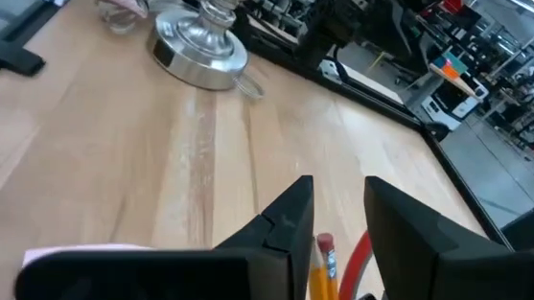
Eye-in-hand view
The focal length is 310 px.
Check the wrist cam and decide if the hand goes up or down to aim at the orange pencil at (331, 288).
a) down b) up
a
